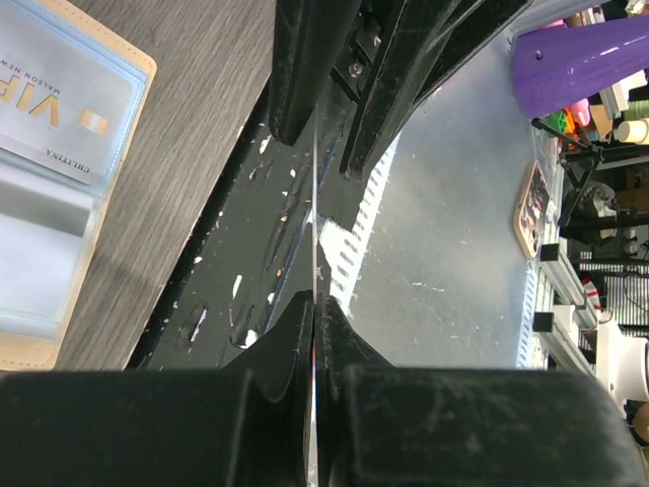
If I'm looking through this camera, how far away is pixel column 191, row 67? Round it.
Pixel column 191, row 67 sits about 25 cm away.
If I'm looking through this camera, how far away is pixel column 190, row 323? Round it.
Pixel column 190, row 323 sits about 23 cm away.
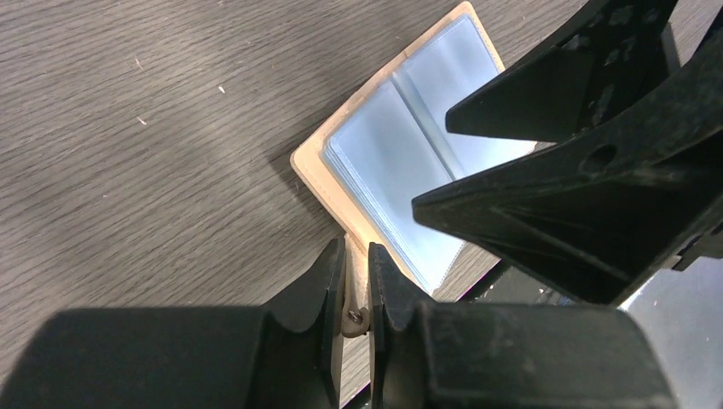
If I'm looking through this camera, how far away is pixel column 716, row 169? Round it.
Pixel column 716, row 169 sits about 8 cm away.
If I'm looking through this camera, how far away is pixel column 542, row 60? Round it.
Pixel column 542, row 60 sits about 15 cm away.
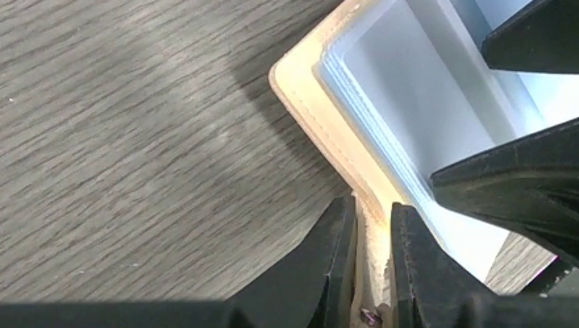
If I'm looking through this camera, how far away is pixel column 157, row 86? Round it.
Pixel column 157, row 86 sits about 17 cm away.
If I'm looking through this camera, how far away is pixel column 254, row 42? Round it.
Pixel column 254, row 42 sits about 18 cm away.
